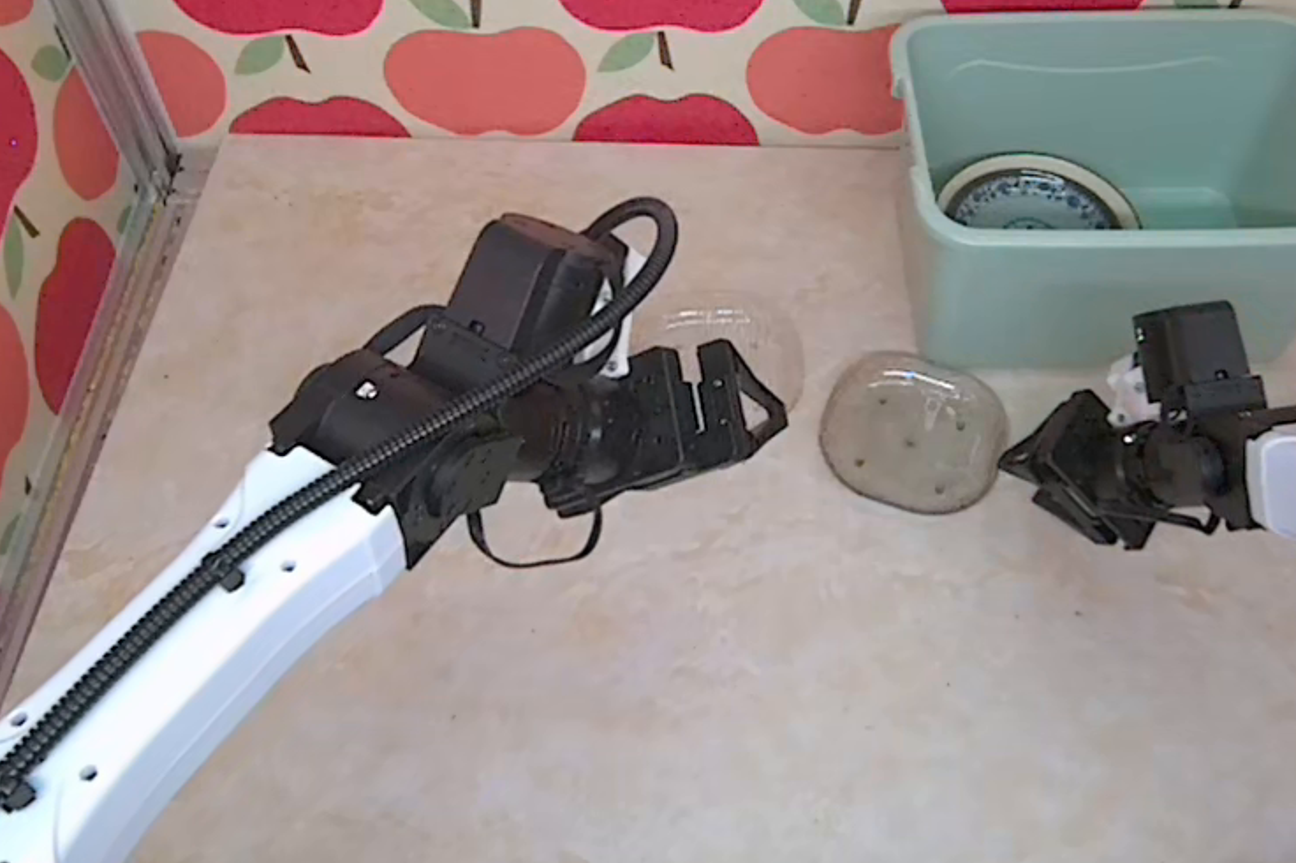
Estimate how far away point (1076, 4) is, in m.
1.158
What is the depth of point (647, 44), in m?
1.179
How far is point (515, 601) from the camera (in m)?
0.952
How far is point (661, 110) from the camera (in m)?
1.239
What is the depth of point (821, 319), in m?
1.117
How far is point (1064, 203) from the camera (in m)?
1.132
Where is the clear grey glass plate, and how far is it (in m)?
(905, 430), 1.047 m
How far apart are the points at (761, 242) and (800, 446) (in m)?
0.227
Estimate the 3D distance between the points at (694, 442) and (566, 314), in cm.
11.2
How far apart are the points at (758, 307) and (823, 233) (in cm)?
11.0
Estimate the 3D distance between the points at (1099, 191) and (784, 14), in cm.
31.8
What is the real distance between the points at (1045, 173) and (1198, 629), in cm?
40.5
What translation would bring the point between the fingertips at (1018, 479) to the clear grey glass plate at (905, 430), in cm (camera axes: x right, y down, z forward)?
-7.5, -2.9, 6.9
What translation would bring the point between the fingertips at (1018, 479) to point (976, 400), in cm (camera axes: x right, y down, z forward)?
-1.7, -5.3, 7.1
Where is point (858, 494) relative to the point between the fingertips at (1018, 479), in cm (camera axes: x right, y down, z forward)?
-12.0, 1.2, 1.0
